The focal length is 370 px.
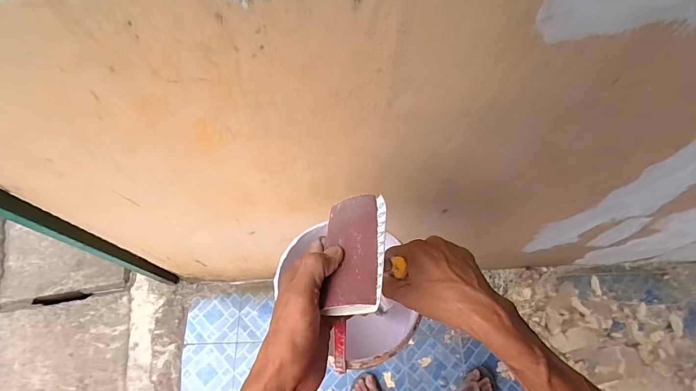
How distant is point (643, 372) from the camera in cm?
126.9

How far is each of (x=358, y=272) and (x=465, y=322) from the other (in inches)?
4.26

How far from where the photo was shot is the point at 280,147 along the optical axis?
58.3cm

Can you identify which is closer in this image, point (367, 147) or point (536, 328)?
point (367, 147)

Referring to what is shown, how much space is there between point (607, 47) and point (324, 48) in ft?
1.023

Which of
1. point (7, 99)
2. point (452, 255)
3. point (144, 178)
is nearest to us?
point (452, 255)

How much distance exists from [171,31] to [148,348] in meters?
1.379

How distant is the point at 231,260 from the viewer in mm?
1190

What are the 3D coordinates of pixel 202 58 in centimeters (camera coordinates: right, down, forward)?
(-16.1, -15.2, 40.5)

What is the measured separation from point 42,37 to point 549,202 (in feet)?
2.907

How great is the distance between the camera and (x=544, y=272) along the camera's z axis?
1.391 metres

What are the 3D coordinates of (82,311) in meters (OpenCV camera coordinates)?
(-1.025, 0.449, 1.413)

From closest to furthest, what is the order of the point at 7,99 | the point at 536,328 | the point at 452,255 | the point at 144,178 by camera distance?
the point at 452,255 < the point at 7,99 < the point at 144,178 < the point at 536,328

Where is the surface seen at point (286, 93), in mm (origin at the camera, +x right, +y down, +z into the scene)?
(-79, -130, 468)

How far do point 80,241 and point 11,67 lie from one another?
63.7cm

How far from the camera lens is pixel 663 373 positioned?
4.073 ft

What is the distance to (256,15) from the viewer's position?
357mm

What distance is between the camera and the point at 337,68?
0.423 metres

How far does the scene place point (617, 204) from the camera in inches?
34.19

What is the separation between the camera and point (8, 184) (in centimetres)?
67.8

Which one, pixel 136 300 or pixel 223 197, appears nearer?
pixel 223 197

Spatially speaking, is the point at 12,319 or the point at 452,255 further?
the point at 12,319

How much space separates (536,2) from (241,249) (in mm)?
949
